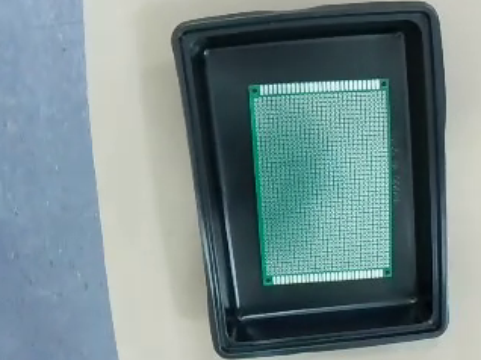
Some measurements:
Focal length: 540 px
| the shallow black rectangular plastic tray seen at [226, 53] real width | 0.134 m |
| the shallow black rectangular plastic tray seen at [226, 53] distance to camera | 0.291 m |
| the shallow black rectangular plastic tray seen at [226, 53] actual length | 0.189 m |
